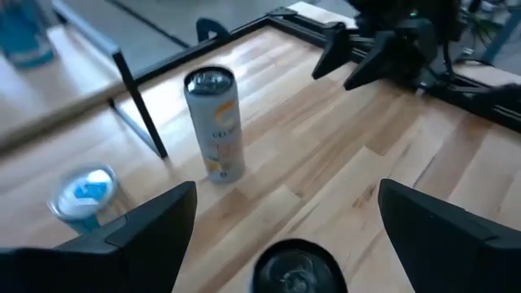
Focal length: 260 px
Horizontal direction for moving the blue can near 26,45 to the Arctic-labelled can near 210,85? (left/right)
right
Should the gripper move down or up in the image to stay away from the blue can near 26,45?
down
